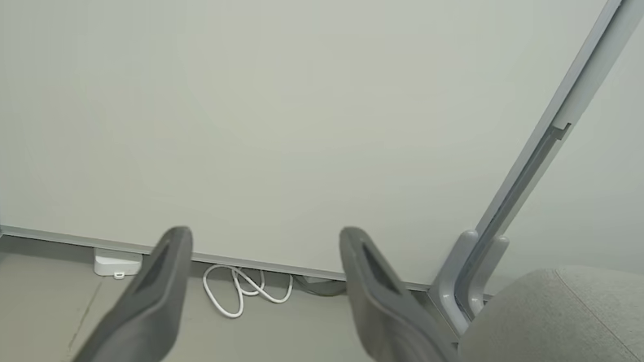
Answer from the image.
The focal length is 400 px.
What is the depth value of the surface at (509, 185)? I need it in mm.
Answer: 838 millimetres
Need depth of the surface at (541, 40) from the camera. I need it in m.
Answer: 0.705 metres
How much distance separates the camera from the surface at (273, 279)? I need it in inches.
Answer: 35.3 inches
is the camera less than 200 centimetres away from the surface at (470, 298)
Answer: yes
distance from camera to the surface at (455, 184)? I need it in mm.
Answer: 811 millimetres
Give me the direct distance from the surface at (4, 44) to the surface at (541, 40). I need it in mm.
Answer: 844 millimetres
